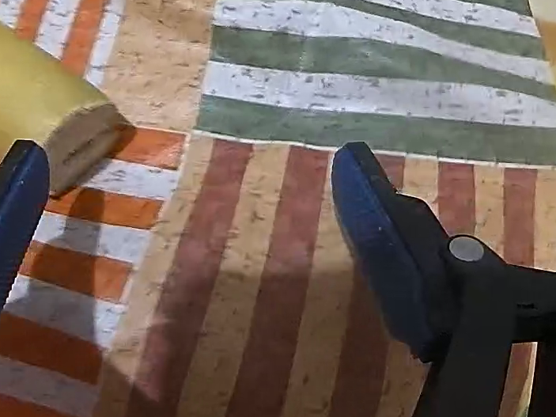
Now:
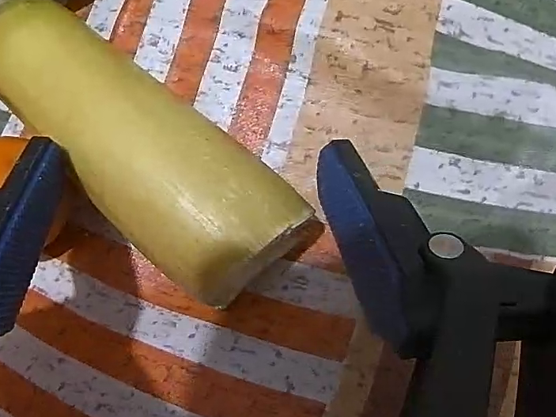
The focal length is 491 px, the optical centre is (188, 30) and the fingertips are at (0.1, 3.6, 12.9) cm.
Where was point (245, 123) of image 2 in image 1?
[72, 53]
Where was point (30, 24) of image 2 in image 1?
out of view
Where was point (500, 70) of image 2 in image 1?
out of view
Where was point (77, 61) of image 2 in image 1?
out of view
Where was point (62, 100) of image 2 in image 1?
out of view
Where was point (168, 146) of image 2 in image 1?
[14, 78]
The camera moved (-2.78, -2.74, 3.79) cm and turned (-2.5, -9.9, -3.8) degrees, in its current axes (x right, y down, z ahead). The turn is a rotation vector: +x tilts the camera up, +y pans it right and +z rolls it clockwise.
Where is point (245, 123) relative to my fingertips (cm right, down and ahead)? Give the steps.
Match in image 1: (72, 53)
Lens distortion: small
Without the rotation = (72, 53) rotated by (2.5, 9.9, 3.8) degrees = (158, 26)
Disparity in y = 26 - 123 = -97 px
Pixels from centre = 26 - 30 = -4 px
Depth = (focal length · move down - pixels from centre · move ahead) / disparity = (491 · (-2.74) - (-4) · 3.79) / (-97) = (-1345.34 - (-15.16)) / (-97) = -1330.18 / (-97) = 13.7 cm
Right of the camera = (x - centre x) · depth / focal length = (245 - 188) · 13.7 / 491 = 1.6 cm
Down from the camera = (y - centre y) · depth / focal length = (123 - 30) · 13.7 / 491 = 2.6 cm
Offset = (right, down, depth) - fingertips = (1.6, 2.6, 13.7) - (0.1, 3.6, 12.9) = (1.5, -1.0, 0.8) cm
Would the fingertips close on that exact spot? maybe
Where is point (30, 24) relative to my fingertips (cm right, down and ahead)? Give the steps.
Match in image 1: out of view, so can't triangulate
Depth ≈ 13.8 cm
Right of the camera ≈ -4.6 cm
Down from the camera ≈ -0.2 cm
Offset = (right, down, depth) - fingertips = (-4.6, -0.2, 13.8) - (0.1, 3.6, 12.9) = (-4.7, -3.8, 0.9) cm
Would the fingertips close on that exact spot? no
